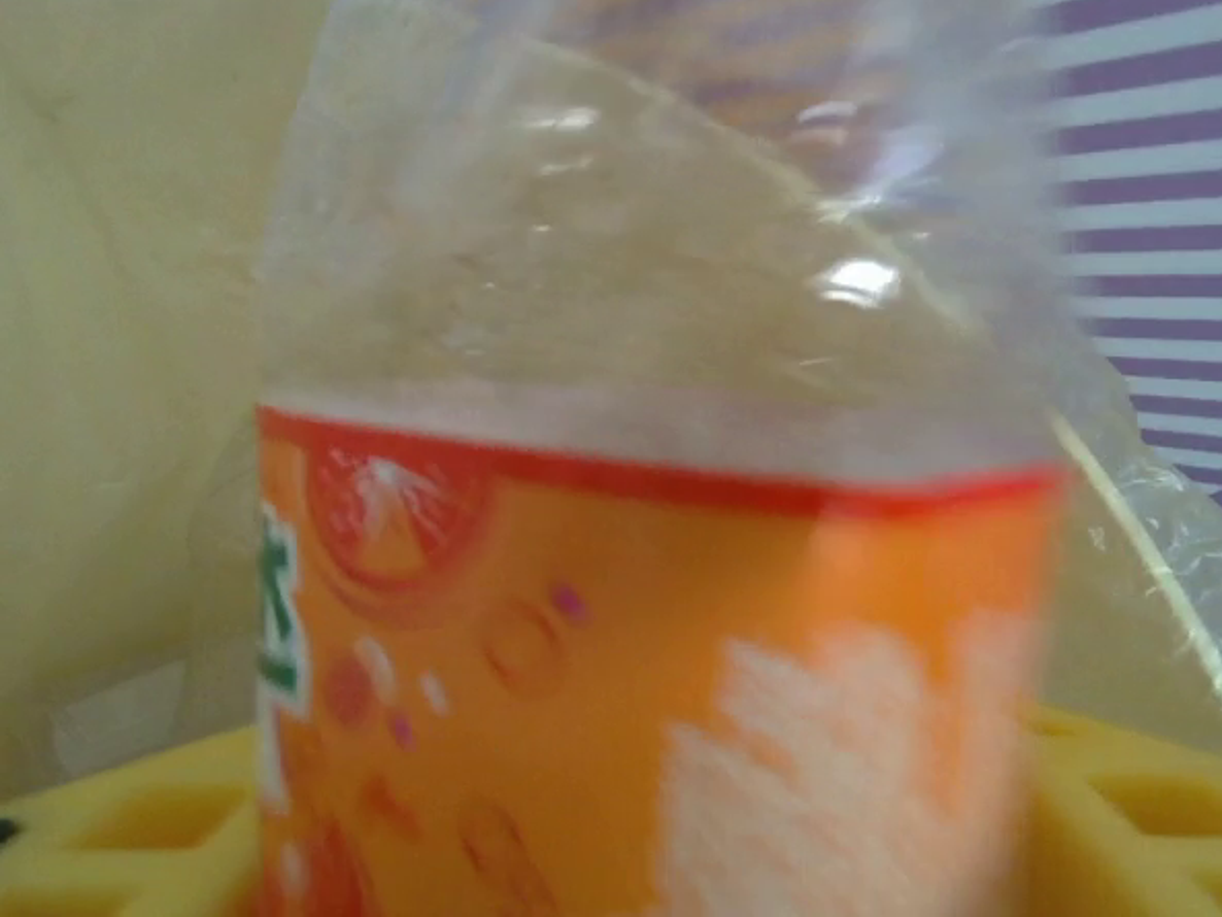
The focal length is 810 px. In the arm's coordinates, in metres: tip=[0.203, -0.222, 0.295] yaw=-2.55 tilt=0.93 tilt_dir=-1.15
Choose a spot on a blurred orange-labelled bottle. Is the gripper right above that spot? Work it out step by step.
Blurred orange-labelled bottle: pixel (660, 631)
Going straight down, the gripper lands at: (662, 730)
Error right in the picture: about -0.010 m
Error up in the picture: about 0.001 m
Picture right, in the arm's axes = (cos(yaw), sin(yaw)) = (cos(-2.55), sin(-2.55)) = (-0.830, -0.558)
Picture up, in the arm's axes = (-sin(yaw), cos(yaw)) = (0.558, -0.830)
Move = error right * picture right + error up * picture up = -0.010 * (-0.830, -0.558) + 0.001 * (0.558, -0.830) = (0.009, 0.005) m
New position = tip + move = (0.203, -0.222) + (0.009, 0.005) = (0.212, -0.217) m
Distance to move = sqrt(0.009^2 + 0.005^2) = 0.010 m
Lined up (within 0.02 m)? 0.010 < 0.02, so yes
